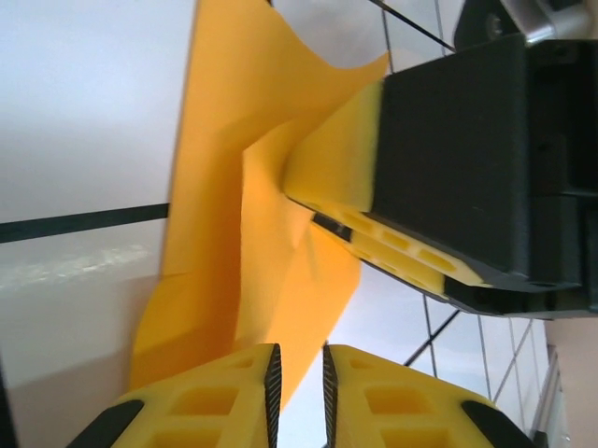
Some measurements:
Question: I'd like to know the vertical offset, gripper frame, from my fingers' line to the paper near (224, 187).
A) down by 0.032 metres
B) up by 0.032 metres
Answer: B

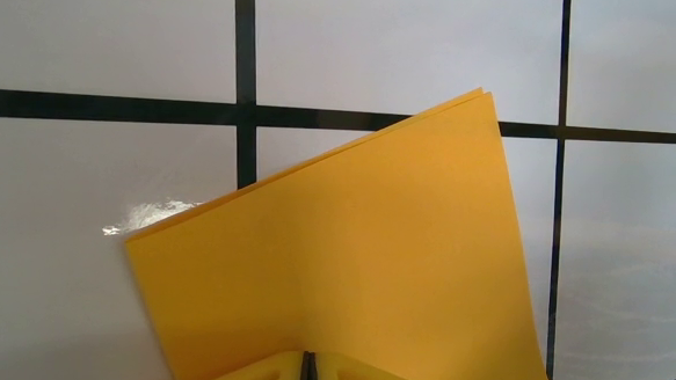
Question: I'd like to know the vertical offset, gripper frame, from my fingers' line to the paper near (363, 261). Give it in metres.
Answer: Up by 0.016 metres

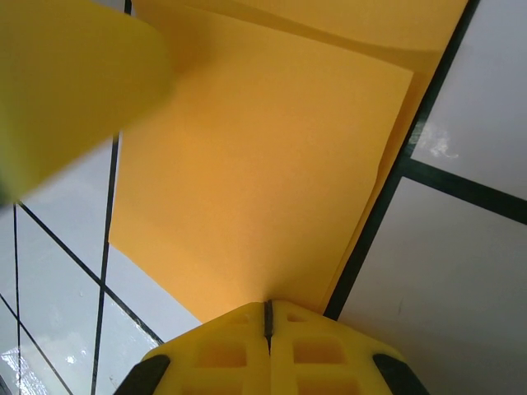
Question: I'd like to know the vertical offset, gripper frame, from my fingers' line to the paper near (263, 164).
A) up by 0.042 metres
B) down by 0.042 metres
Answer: A

